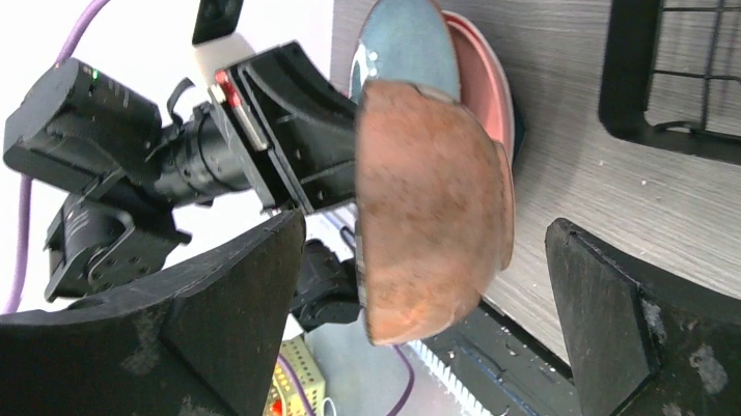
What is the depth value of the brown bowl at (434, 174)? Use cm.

The camera is 16.9 cm from the brown bowl at (434, 174).

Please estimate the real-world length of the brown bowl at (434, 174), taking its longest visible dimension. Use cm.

It measures roughly 10.2 cm.

